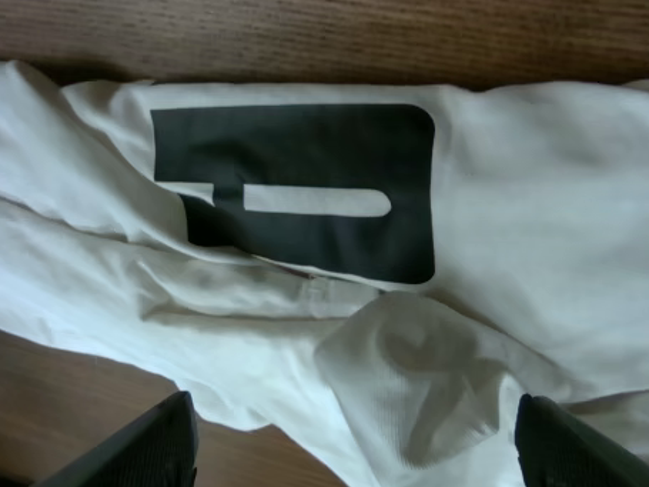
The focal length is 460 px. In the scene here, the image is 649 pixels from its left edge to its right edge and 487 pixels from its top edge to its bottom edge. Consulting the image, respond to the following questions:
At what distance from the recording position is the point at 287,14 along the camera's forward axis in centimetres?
13.0

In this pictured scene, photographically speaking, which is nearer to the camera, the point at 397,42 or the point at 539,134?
the point at 539,134

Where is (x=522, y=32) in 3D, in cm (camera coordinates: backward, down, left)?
(-11.2, -5.3, -5.0)

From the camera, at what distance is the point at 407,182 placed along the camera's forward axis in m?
0.112

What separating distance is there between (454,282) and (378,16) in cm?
7.3

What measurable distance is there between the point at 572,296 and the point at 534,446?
39 mm

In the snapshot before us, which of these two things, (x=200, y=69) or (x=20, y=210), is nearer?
(x=200, y=69)

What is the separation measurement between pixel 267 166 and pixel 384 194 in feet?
0.110

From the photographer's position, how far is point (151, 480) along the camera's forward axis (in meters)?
0.078

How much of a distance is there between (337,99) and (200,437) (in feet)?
0.814

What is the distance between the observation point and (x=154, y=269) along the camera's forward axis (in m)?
0.154

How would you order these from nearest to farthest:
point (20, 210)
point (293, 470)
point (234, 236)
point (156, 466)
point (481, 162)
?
point (156, 466)
point (481, 162)
point (234, 236)
point (20, 210)
point (293, 470)

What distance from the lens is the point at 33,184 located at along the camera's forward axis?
168 mm

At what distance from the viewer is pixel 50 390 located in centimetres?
31.8

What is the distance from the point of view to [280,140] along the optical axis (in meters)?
0.124

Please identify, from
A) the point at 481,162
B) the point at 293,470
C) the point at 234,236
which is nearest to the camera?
the point at 481,162

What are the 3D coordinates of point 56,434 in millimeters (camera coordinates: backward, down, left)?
(-359, 142, 197)

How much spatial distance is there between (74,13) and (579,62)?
5.93 inches

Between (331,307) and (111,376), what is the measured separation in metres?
0.200

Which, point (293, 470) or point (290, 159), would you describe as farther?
point (293, 470)

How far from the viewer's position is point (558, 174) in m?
0.097

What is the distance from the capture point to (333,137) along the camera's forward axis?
0.118 metres

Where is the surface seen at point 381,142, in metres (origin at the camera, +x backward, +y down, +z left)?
(-0.113, -0.025, -0.014)
